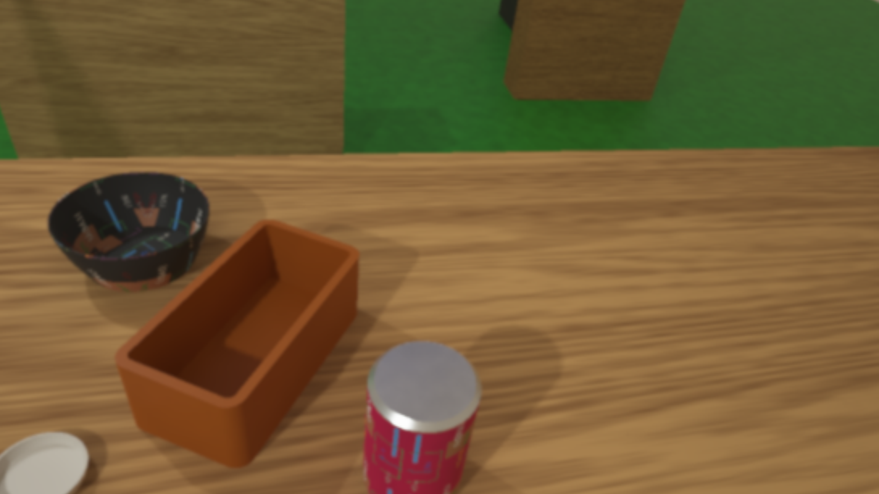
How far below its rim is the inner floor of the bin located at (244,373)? 6.5 cm
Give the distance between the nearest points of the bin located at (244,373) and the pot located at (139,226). 5.1 cm
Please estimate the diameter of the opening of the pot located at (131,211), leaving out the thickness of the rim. 13.2 cm
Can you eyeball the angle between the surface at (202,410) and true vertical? 0°
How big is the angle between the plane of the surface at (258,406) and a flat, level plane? 90°
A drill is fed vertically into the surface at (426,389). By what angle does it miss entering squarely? 0°
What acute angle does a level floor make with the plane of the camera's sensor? 52°
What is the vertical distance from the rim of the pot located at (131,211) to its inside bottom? 5.4 cm
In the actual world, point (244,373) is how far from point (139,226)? 23.7 cm
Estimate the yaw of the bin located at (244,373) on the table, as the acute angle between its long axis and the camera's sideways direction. 69°
